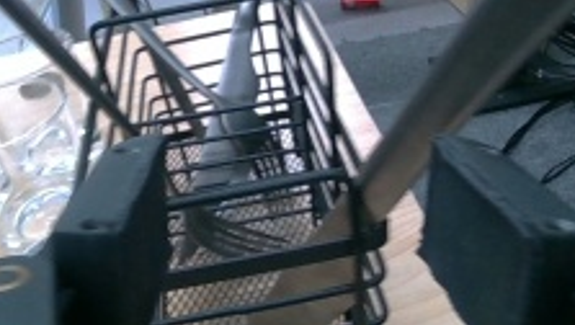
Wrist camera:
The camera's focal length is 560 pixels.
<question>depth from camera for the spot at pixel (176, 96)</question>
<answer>28.5 centimetres</answer>
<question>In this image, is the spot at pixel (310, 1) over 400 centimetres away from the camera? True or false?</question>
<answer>false</answer>
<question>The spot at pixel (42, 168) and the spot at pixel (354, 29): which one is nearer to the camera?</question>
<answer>the spot at pixel (42, 168)</answer>
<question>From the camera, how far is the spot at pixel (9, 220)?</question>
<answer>29.9 centimetres</answer>
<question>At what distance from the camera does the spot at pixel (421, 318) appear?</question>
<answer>26.2 centimetres</answer>
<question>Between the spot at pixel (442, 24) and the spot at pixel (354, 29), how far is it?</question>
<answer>28.7 centimetres</answer>
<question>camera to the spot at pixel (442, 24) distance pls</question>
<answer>187.6 centimetres</answer>
